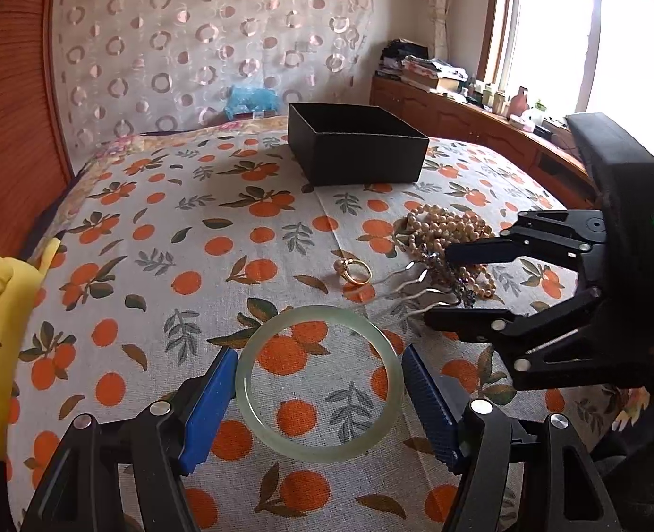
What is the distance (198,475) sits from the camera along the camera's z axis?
9.8 centimetres

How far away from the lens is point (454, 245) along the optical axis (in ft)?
0.645

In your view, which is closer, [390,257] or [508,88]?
[390,257]

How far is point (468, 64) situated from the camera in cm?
154.5

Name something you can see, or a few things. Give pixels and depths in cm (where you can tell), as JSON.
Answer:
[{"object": "black box", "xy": [357, 143], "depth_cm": 25.8}, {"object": "orange-print bedspread", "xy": [208, 256], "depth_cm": 19.8}, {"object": "gold ring", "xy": [353, 271]}, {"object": "pearls", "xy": [452, 237]}, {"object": "pale green bangle", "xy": [319, 384]}]

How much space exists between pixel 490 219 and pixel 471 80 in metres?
1.953

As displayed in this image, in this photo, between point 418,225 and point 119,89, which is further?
point 119,89

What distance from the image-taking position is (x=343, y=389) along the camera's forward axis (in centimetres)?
14.0

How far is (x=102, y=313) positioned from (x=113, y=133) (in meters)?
2.114

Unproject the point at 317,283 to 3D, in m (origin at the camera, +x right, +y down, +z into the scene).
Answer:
(-0.006, 0.012, 0.190)

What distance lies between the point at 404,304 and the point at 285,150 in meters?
0.254

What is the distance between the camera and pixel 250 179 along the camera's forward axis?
11.10 inches

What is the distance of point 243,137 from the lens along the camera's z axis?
37.0cm

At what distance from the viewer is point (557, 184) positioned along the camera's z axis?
0.979 meters

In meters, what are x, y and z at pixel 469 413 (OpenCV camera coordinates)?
(0.041, 0.042, 0.069)

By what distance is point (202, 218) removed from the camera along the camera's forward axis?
0.750 feet

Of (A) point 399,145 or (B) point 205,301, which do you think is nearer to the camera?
(B) point 205,301

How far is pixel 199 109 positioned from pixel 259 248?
202.0 centimetres
